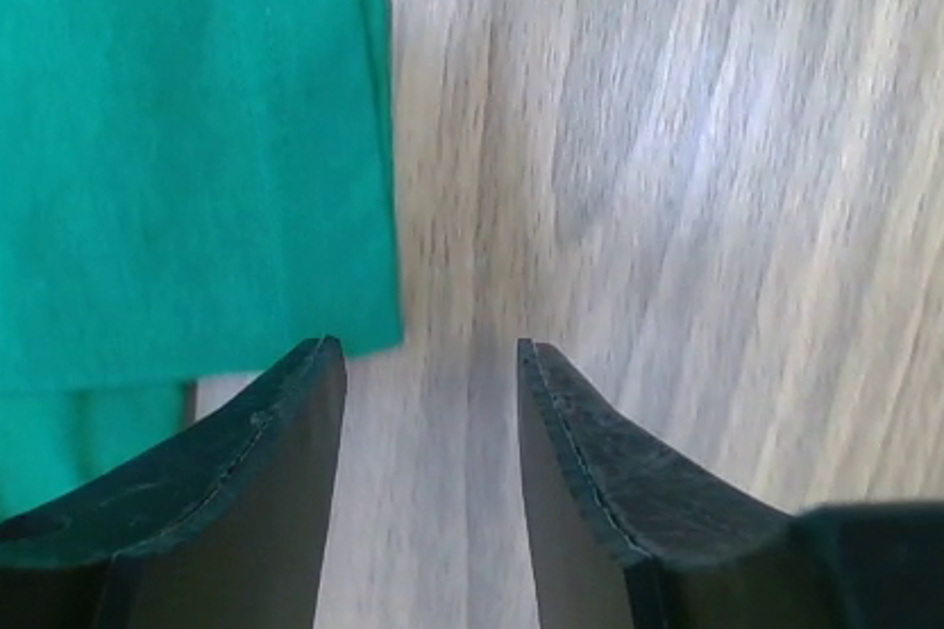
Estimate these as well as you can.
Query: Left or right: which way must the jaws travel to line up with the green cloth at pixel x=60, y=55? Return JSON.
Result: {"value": "left"}
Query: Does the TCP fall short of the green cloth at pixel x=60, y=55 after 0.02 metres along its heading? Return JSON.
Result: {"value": true}
